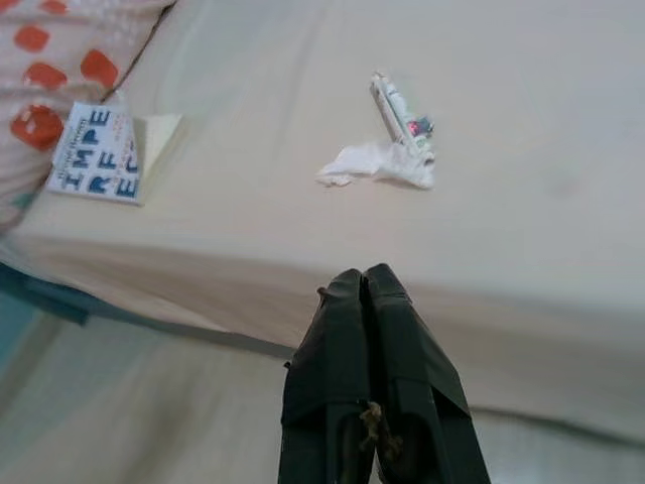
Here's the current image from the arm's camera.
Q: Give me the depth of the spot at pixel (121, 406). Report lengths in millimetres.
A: 866 millimetres
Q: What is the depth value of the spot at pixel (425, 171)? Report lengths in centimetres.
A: 39.1 centimetres
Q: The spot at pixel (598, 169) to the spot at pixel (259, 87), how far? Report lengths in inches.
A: 15.3 inches
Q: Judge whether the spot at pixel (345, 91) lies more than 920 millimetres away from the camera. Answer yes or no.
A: no
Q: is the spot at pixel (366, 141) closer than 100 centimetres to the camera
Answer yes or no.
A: yes
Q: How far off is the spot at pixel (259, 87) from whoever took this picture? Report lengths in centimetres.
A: 52.5 centimetres
